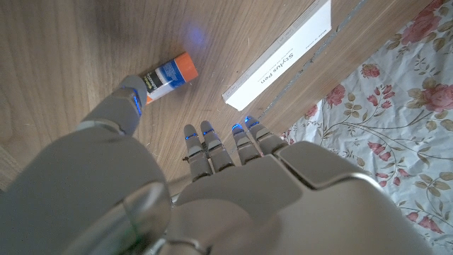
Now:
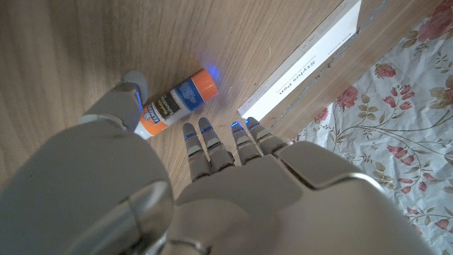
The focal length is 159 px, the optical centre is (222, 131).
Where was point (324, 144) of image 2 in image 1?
[312, 140]
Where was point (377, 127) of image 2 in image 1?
[360, 124]
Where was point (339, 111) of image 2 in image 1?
[327, 108]
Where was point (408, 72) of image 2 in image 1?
[390, 73]
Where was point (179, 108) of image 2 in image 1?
[162, 83]
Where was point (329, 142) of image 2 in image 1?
[317, 138]
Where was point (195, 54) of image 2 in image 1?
[177, 38]
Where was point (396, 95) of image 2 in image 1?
[378, 94]
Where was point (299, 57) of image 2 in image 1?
[276, 48]
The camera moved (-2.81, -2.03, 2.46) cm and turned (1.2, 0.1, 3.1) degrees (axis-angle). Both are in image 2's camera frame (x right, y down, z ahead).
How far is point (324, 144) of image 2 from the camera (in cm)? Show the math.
Match in image 1: (312, 140)
Lens distortion: small
Without the rotation = (312, 140) rotated by (-1.2, -0.1, -3.1) degrees = (312, 138)
Parallax in x = 312 − 324 = -12 px
Pixels from centre = 312 − 222 = 90 px
Depth = (focal length × move right − pixels from centre × move ahead) ÷ parallax = (159 × (-2.81) − 90 × 2.46) ÷ (-12) = (-446.79 − 221.4) ÷ (-12) = -668.19 ÷ (-12) = 55.7 cm
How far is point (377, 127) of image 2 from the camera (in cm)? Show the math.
Match in image 1: (360, 124)
Lens distortion: small
Without the rotation = (360, 124) rotated by (-1.2, -0.1, -3.1) degrees = (359, 120)
Parallax in x = 359 − 377 = -18 px
Pixels from centre = 359 − 222 = 137 px
Depth = (focal length × move right − pixels from centre × move ahead) ÷ parallax = (159 × (-2.81) − 137 × 2.46) ÷ (-18) = (-446.79 − 337.02) ÷ (-18) = -783.81 ÷ (-18) = 43.5 cm
